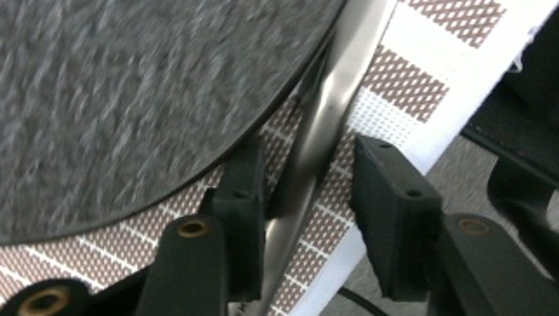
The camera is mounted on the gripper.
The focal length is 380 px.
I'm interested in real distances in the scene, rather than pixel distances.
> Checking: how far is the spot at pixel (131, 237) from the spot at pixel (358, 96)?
0.083 metres
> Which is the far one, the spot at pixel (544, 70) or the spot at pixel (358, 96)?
the spot at pixel (544, 70)
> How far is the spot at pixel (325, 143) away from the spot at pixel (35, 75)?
0.076 metres
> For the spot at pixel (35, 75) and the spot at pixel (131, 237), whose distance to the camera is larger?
the spot at pixel (131, 237)
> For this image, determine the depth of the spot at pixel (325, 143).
0.104 metres
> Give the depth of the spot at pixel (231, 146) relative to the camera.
0.085 metres
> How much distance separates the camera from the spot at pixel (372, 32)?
0.095 metres
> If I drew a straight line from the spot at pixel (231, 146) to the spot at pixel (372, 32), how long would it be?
0.047 metres
